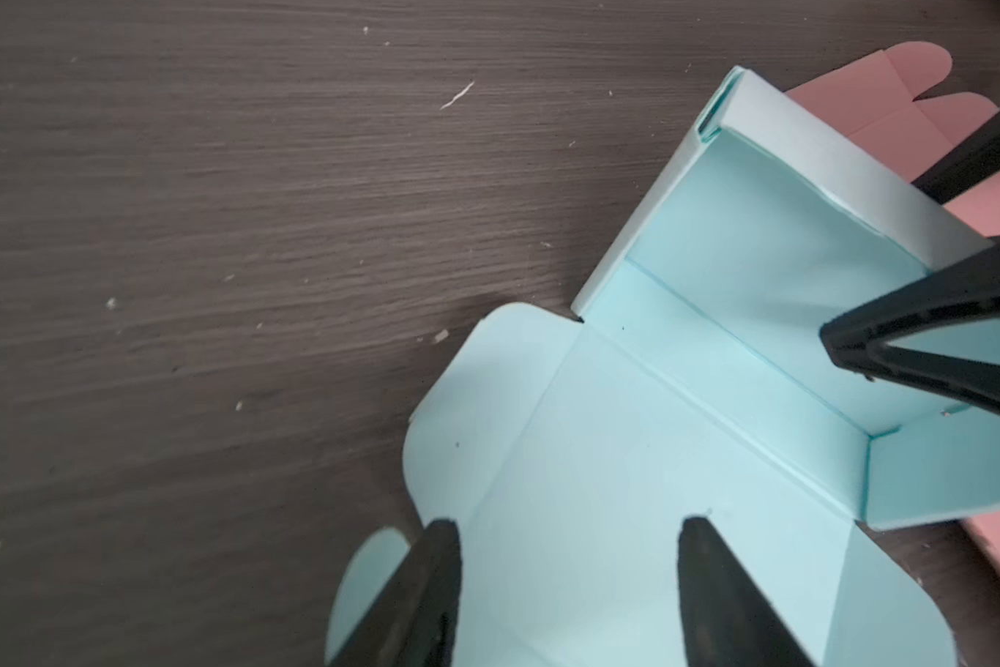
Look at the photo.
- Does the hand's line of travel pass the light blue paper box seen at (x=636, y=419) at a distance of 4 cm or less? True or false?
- false
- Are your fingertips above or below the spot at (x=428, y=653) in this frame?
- The fingertips appear above the spot at (x=428, y=653) in the frame.
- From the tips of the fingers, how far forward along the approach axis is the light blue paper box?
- 9.5 cm from the fingertips.
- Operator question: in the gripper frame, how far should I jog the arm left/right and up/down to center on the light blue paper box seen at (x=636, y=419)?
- Shift 3.2 cm to the right and 5.7 cm down.
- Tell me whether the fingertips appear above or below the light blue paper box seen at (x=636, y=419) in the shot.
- In the shot, the fingertips are below the light blue paper box seen at (x=636, y=419).
